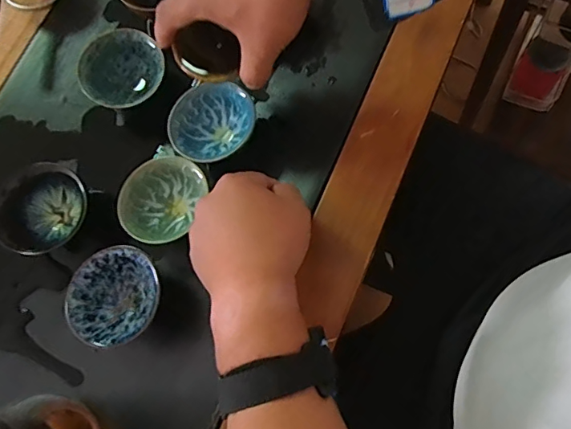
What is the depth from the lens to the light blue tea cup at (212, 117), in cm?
46.8
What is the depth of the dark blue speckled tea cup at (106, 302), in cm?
43.1
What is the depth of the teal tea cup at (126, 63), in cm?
48.4
